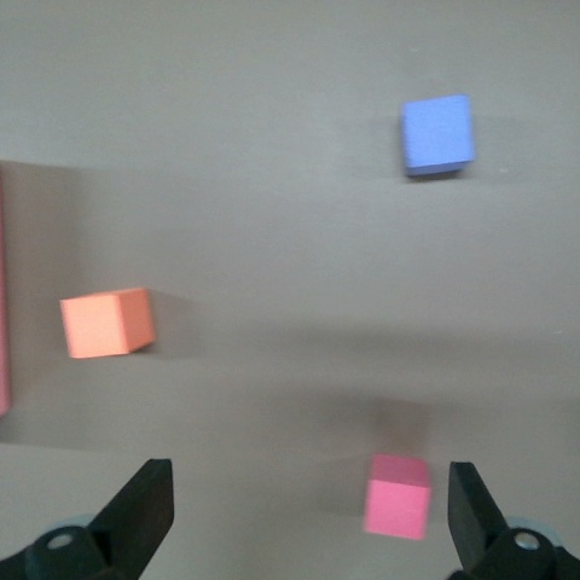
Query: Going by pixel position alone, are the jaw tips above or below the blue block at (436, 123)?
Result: below
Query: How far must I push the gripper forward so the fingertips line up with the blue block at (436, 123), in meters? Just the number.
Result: 0.278
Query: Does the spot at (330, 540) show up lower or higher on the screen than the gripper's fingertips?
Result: lower
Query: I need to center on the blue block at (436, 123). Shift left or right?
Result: right
